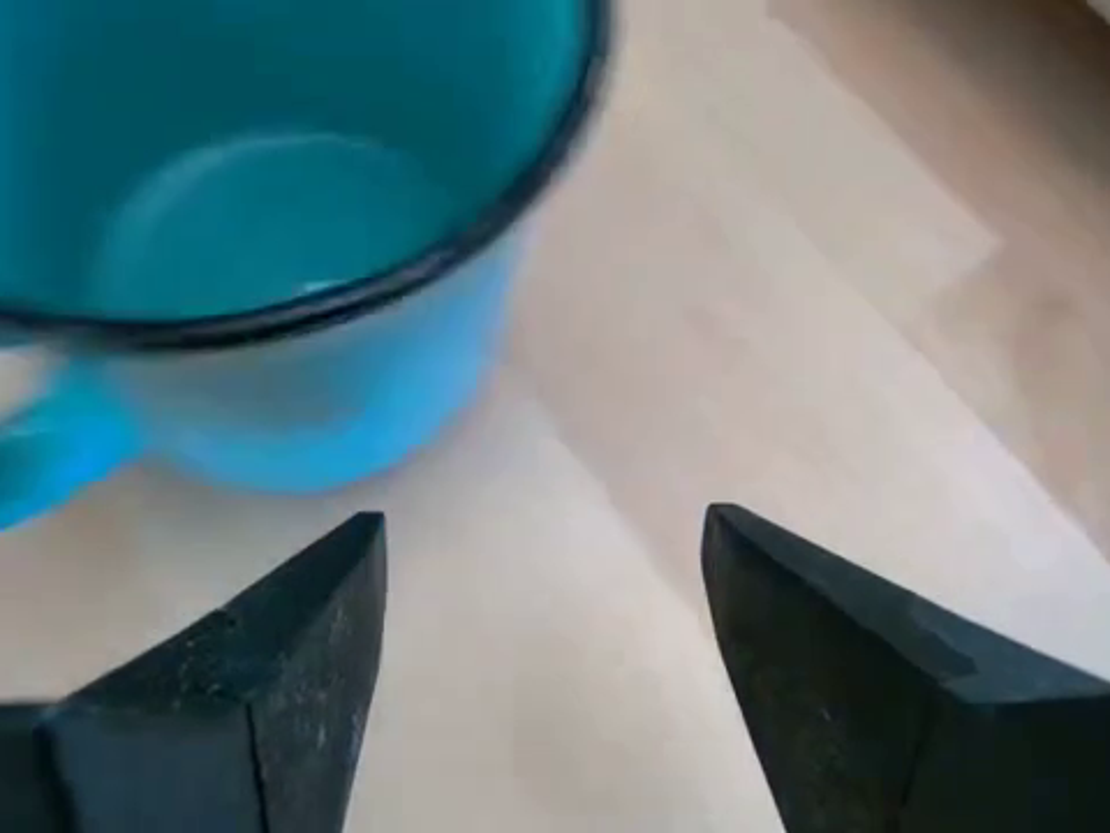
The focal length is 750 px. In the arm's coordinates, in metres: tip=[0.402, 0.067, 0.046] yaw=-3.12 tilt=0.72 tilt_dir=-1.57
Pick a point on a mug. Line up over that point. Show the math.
Mug: pixel (200, 188)
Spot straight below the gripper: (518, 596)
Offset right in the picture ~ -0.078 m
Offset up in the picture ~ 0.096 m
Picture right, in the arm's axes = (cos(yaw), sin(yaw)) = (cos(-3.12), sin(-3.12)) = (-1.000, -0.022)
Picture up, in the arm's axes = (-sin(yaw), cos(yaw)) = (0.022, -1.000)
Move = offset right * picture right + offset up * picture up = -0.078 * (-1.000, -0.022) + 0.096 * (0.022, -1.000) = (0.080, -0.094) m
Goal = tip + move = (0.402, 0.067) + (0.080, -0.094) = (0.482, -0.027) m
Distance to move = sqrt(0.080**2 + (-0.094)**2) = 0.123 m
Lined up to begin with (within 0.02 m)? 0.123 >= 0.02, so no
